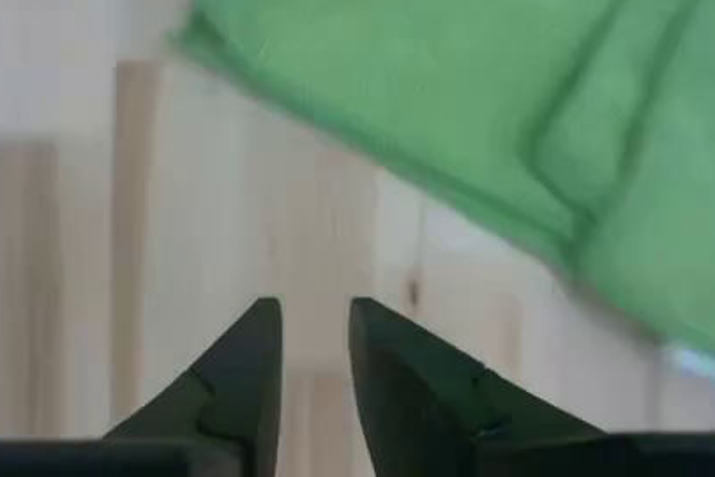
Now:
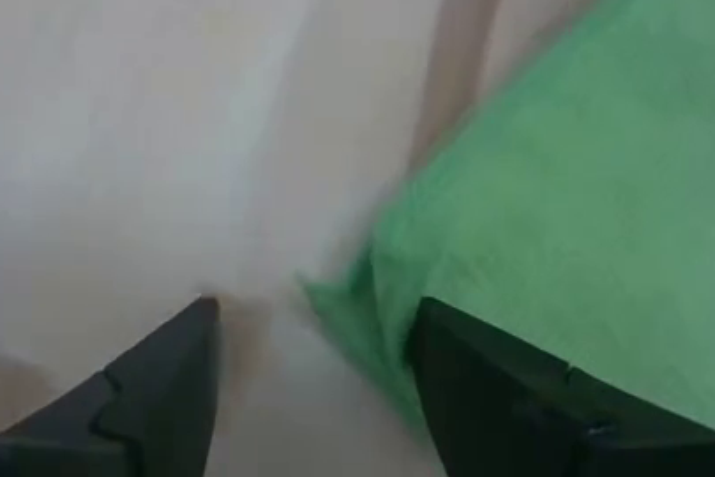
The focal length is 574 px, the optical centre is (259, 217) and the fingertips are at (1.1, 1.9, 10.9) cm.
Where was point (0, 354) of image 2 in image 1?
[31, 134]
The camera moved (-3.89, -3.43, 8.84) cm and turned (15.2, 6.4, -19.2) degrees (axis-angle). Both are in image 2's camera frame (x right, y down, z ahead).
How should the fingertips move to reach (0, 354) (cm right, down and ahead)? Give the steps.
In image 1: (31, 134)
Lens distortion: small
Corrected for the turn = (31, 134) rotated by (-15.2, -6.4, 19.2) degrees = (-24, 201)
Shift in y = 201 − 354 = -153 px
Pixels from centre = 201 − 217 = -16 px
Depth = (focal length × move down − pixels from centre × move ahead) ÷ shift = (574 × (-3.43) − (-16) × 8.84) ÷ (-153) = (-1968.82 − (-141.44)) ÷ (-153) = -1827.38 ÷ (-153) = 11.9 cm
Right of the camera = (x − centre x) × depth ÷ focal length = (0 − 259) × 11.9 ÷ 574 = -5.4 cm
Down from the camera = (y − centre y) × depth ÷ focal length = (354 − 217) × 11.9 ÷ 574 = 2.8 cm
From the fingertips = (right, down, depth) − fingertips = (-5.4, 2.8, 11.9) − (1.1, 1.9, 10.9) = (-6.5, 0.9, 1.0) cm
Between the fingers? no
